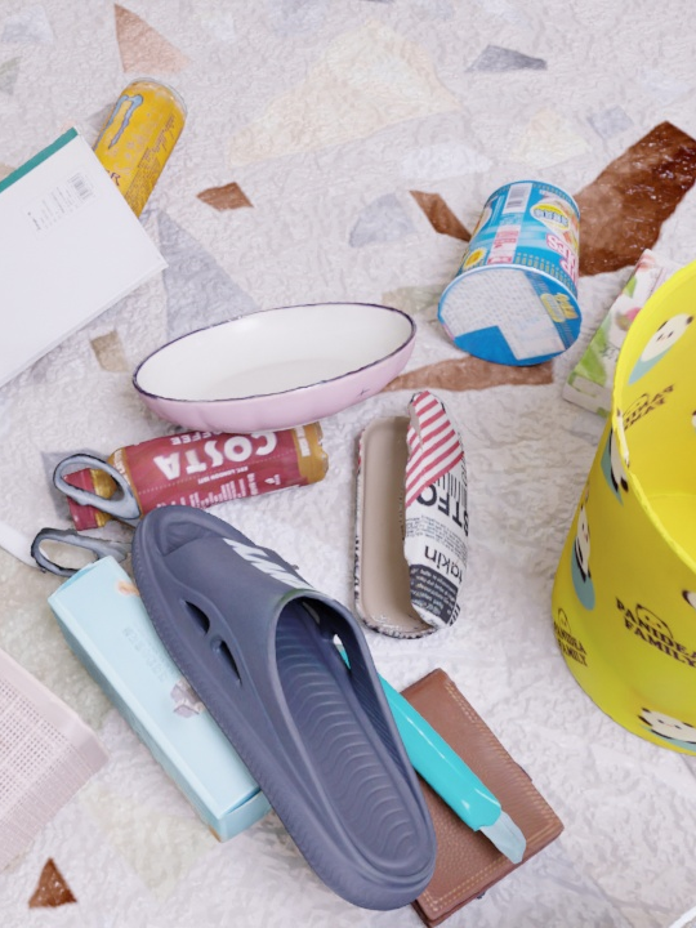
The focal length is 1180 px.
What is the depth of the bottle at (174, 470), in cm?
79.9
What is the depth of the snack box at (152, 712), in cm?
71.9
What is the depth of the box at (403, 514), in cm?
78.1
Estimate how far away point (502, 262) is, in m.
0.799
